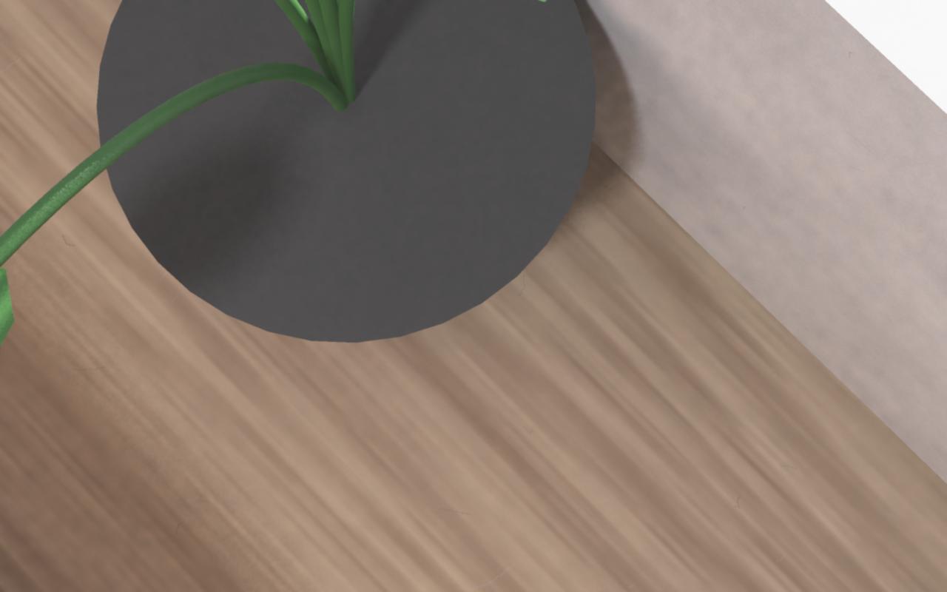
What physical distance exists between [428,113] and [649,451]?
0.16 metres

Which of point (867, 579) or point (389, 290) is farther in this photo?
point (867, 579)

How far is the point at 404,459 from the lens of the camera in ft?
1.90

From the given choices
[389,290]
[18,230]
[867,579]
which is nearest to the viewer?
[18,230]

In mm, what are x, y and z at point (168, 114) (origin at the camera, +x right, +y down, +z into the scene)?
(-62, -37, 354)

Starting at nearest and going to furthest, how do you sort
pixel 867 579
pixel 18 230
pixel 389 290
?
pixel 18 230, pixel 389 290, pixel 867 579

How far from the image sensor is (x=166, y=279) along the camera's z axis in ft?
1.94

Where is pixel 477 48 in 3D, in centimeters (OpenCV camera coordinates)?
(0.1, -6.8, 47.8)

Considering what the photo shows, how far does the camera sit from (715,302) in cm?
59.0

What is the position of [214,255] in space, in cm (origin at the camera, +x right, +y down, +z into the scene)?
(-6.9, -1.1, 46.7)

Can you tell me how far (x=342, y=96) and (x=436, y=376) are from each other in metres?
0.15

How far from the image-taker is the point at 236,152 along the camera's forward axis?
0.47 meters

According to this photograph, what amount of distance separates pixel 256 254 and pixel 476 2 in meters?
0.09

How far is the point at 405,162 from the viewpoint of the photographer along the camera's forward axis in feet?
1.55

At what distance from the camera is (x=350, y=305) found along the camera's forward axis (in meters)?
0.47

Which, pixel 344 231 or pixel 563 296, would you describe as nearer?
pixel 344 231

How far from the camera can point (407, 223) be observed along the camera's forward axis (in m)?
0.47

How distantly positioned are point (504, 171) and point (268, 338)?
146mm

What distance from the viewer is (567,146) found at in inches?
18.65

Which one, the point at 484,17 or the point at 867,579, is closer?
the point at 484,17

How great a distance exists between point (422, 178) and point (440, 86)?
0.086ft

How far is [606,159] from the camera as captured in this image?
599mm

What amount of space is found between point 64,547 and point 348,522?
9.3cm
